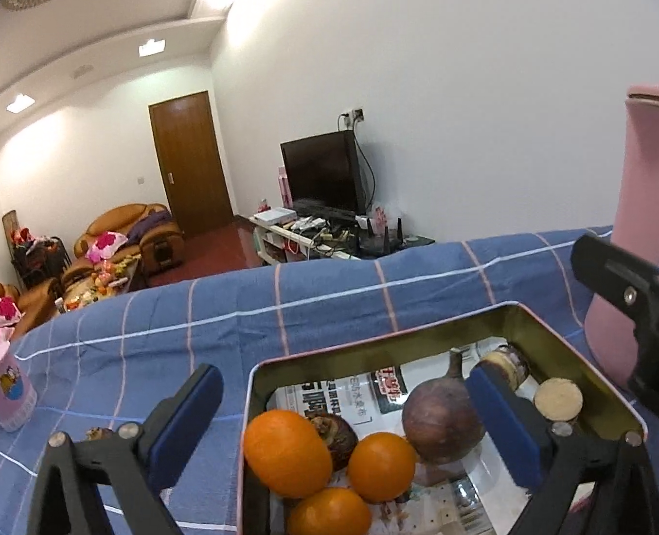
Seen from the camera, the spot at column 492, row 328 lies at a depth of 8 inches.
The distance from the camera to the spot at column 541, row 143 is 29 inches.
Seen from the camera, the spot at column 141, row 240 lies at a depth of 109 inches.
The additional distance from the camera to the spot at column 410, row 77, beyond the spot at column 179, row 360, is 33 inches.
